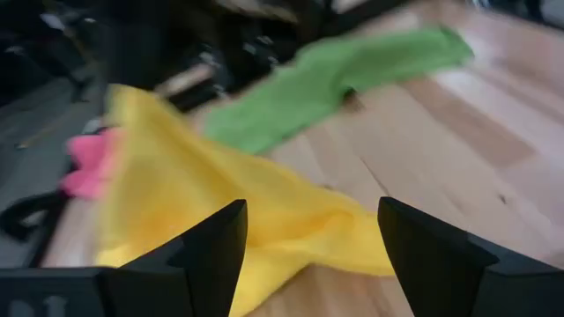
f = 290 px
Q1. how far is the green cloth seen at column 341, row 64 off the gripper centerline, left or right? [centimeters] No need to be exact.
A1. right by 7

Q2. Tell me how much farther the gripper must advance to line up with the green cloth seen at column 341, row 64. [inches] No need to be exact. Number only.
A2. 12

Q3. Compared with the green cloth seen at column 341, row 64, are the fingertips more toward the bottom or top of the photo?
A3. bottom

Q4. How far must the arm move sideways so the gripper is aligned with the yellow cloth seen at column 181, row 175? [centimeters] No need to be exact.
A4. left by 7

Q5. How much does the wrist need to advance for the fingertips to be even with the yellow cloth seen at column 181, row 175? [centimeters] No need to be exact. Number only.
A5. 6

